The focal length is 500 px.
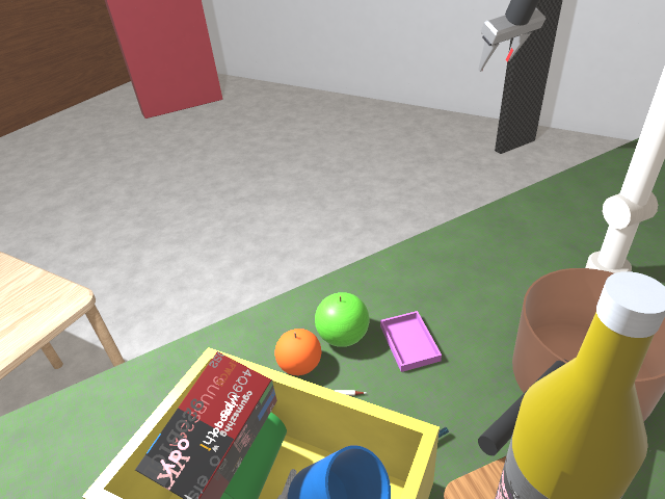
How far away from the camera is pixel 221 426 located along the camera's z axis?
19.07 inches

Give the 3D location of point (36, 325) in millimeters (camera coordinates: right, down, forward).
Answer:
(-654, 170, 1148)

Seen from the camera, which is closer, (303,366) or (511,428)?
(511,428)

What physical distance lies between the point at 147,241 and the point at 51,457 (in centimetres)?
158.0

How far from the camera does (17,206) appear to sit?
246.4 centimetres

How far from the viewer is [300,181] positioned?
247.0cm

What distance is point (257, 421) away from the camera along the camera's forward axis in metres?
0.528

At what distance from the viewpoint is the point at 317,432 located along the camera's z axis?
61.9cm

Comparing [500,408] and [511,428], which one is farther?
[500,408]

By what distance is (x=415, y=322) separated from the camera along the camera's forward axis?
797 mm

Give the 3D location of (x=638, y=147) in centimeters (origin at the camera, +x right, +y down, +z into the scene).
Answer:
(44.3, -14.8, 69.2)

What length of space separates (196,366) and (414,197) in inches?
71.00

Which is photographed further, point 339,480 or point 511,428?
point 339,480

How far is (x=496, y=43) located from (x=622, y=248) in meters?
0.418

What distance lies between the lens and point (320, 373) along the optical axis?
737mm

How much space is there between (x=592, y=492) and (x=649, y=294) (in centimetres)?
13.3

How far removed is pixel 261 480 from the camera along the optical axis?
0.565 metres
